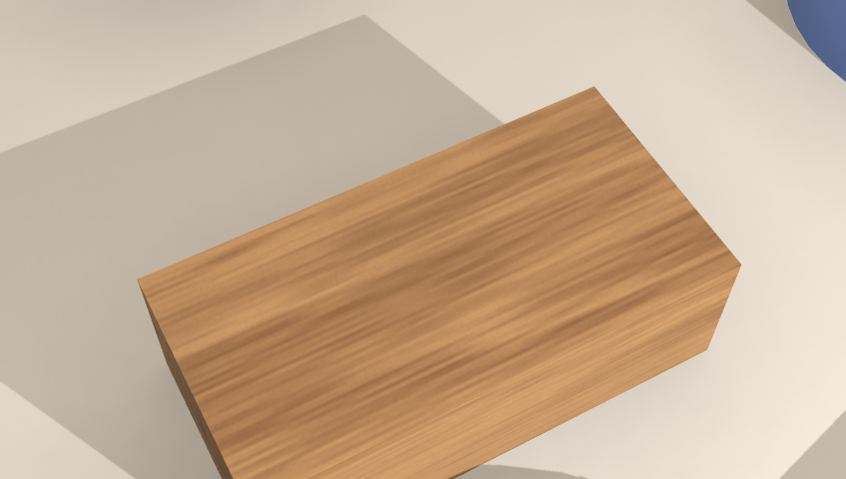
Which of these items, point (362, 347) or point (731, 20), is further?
point (731, 20)

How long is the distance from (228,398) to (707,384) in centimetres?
10.2

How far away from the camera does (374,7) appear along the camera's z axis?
317 mm

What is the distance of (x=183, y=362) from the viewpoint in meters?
0.22

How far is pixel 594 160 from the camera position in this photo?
24.6 cm

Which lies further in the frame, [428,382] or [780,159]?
[780,159]

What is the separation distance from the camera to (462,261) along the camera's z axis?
0.23m

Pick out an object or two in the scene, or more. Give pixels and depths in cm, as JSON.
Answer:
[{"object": "block", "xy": [444, 305], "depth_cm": 22.6}]

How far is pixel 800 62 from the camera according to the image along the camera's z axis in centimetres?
30.6

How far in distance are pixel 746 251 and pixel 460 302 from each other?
8.2cm

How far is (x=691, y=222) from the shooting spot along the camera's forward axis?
0.778 feet

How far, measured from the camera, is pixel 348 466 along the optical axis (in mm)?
211

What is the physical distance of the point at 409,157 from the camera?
0.946 feet

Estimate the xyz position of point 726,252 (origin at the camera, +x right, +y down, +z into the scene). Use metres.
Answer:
(0.059, 0.003, 0.233)

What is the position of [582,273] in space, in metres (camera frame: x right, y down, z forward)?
(0.030, 0.007, 0.230)

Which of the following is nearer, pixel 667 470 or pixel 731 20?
pixel 667 470

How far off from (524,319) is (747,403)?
0.195 feet

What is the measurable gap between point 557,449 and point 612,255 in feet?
0.14
